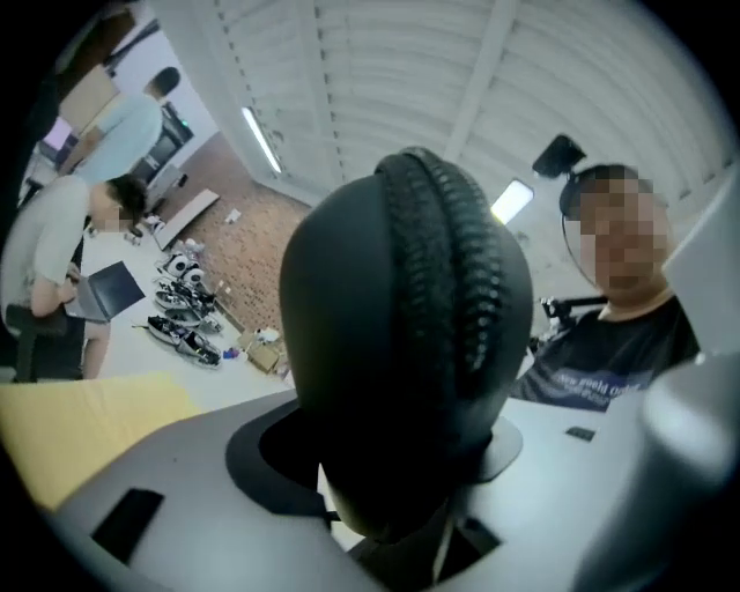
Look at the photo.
What margin of depth does pixel (230, 309) have over pixel (512, 208)?
Answer: Measured from the camera, pixel (230, 309) sits behind pixel (512, 208) by 1.44 meters.
What margin of depth does pixel (229, 261) have over pixel (507, 158)?
Answer: Measured from the camera, pixel (229, 261) sits behind pixel (507, 158) by 1.61 meters.
What margin of depth does pixel (250, 184) have over pixel (213, 294)?
Answer: Measured from the camera, pixel (250, 184) sits behind pixel (213, 294) by 0.54 meters.
Along the viewing direction, how far away is pixel (250, 248)?
Answer: From the lens, pixel (250, 248) is about 2.73 meters away.
